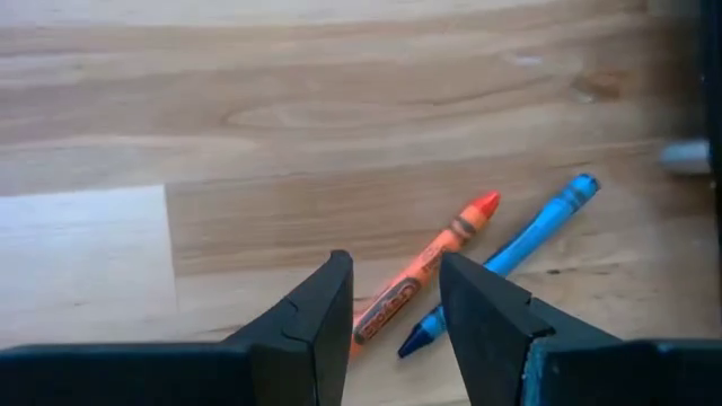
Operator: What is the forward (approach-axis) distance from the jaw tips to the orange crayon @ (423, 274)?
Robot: It's 1.4 centimeters.
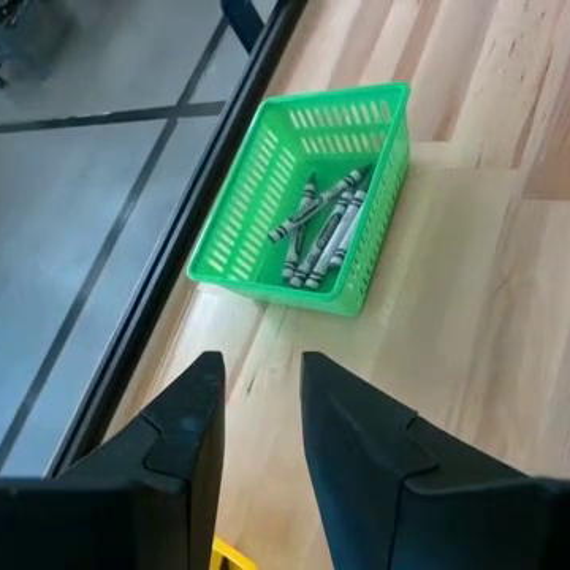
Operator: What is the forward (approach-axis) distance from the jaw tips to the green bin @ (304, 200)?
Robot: It's 28.0 centimeters.
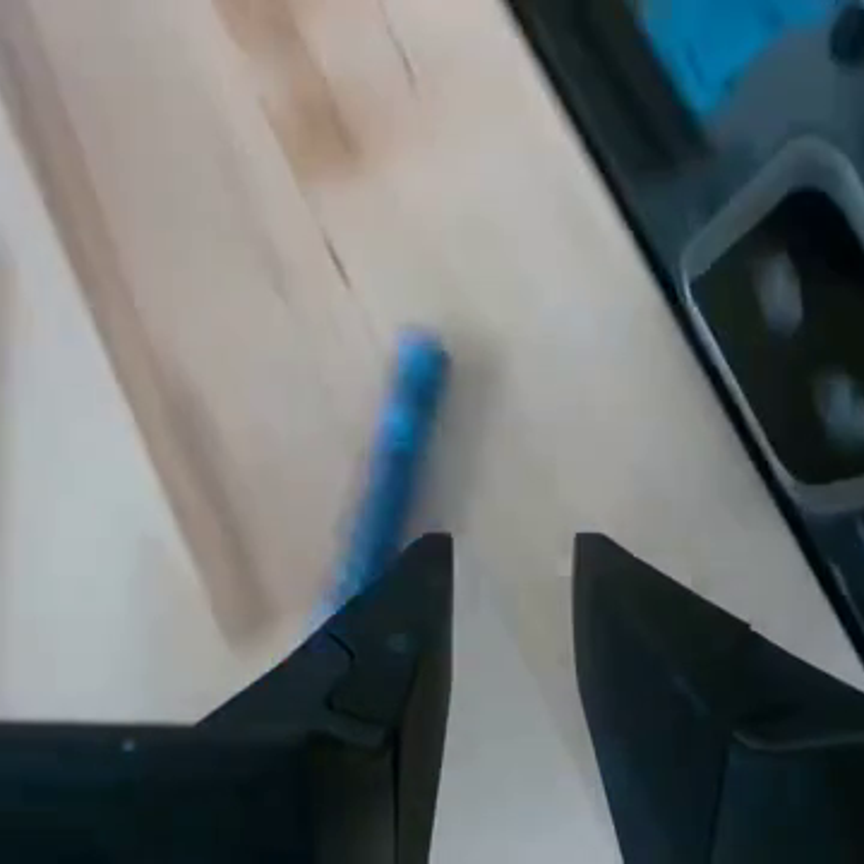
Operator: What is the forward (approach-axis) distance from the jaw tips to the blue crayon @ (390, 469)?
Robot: It's 2.0 centimeters.
